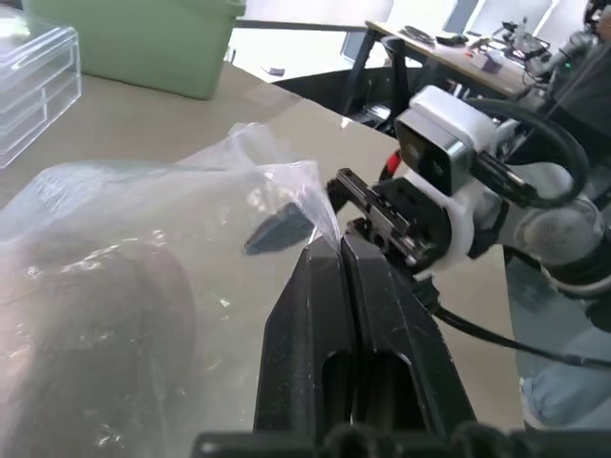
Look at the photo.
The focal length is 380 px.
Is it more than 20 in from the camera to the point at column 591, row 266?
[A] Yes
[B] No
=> [B]
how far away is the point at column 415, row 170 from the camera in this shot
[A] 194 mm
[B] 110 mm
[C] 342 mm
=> [A]
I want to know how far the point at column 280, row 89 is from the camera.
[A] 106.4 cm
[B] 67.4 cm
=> [B]
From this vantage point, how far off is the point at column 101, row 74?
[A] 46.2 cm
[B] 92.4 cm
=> [A]
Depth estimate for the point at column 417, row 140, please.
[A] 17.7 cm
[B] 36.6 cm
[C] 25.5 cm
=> [A]
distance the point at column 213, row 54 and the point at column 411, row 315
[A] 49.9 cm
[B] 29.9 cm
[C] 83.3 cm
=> [A]
